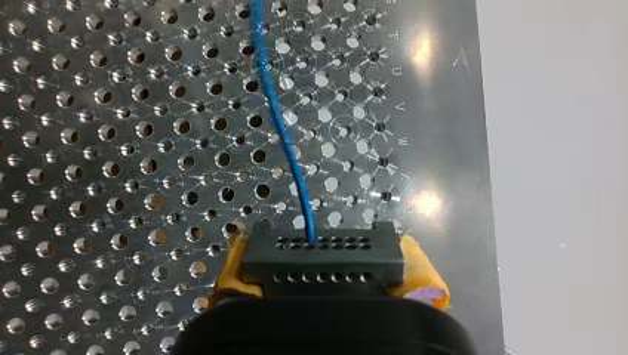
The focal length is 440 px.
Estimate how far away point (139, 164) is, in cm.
24.6
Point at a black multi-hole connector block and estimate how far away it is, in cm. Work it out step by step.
Location: (347, 265)
Endpoints: (243, 261), (402, 259)
Size in the image = √((402 - 243)² + (261 - 259)²) = 159 px
Actual size ≈ 4.0 cm
Depth = focal length · actual size / size in the image = 440 · 4.0 / 159 = 11.1 cm
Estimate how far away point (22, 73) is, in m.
0.24
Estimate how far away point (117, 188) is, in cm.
24.6
